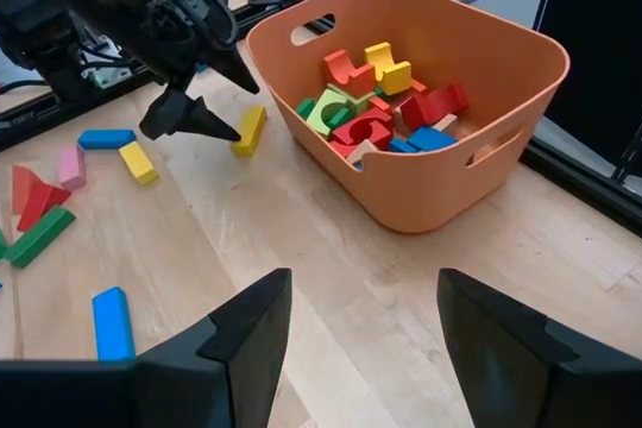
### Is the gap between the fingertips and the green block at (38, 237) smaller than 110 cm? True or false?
true

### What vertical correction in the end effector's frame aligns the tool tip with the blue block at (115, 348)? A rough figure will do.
down by 16 cm

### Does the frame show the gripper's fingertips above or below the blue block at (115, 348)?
above

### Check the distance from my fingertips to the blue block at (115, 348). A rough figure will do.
approximately 29 cm

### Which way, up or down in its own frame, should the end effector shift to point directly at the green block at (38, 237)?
down

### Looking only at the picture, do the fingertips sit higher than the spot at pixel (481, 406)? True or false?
true

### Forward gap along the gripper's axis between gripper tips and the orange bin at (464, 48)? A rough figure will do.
approximately 32 cm

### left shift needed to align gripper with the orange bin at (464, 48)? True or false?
false

